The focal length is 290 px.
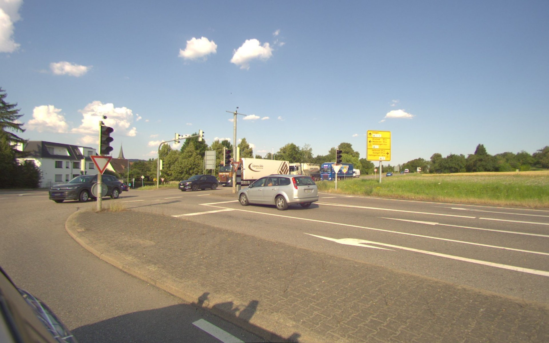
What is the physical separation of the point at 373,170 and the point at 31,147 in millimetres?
75611

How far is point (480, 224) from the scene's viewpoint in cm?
828

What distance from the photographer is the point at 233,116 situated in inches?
871

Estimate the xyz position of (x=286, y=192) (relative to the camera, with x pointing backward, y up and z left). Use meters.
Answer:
(-11.80, -0.88, -0.67)

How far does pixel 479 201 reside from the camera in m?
13.3

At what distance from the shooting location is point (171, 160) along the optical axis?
63559 millimetres

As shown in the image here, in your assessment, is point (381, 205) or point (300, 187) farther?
point (381, 205)

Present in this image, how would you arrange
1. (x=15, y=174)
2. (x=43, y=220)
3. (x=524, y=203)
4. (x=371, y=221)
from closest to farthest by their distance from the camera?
(x=371, y=221) < (x=43, y=220) < (x=524, y=203) < (x=15, y=174)

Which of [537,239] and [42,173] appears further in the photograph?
[42,173]

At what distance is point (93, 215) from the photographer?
10476mm

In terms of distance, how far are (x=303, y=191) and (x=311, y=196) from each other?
519 mm

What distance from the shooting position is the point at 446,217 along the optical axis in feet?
31.7

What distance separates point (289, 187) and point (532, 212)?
29.6 feet

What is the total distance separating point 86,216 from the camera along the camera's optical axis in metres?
10.1

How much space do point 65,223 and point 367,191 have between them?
16206 mm

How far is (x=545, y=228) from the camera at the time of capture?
7.68m

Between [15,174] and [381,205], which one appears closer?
[381,205]

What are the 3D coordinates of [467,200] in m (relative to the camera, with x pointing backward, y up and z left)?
(-13.93, -1.41, -9.65)

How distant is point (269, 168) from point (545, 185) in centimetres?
3522

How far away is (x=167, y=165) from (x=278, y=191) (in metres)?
57.1

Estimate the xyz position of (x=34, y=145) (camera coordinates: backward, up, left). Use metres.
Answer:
(-60.55, 5.14, 50.03)

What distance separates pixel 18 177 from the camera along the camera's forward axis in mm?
51508

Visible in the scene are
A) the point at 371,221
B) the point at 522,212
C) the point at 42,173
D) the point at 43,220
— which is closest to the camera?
the point at 371,221
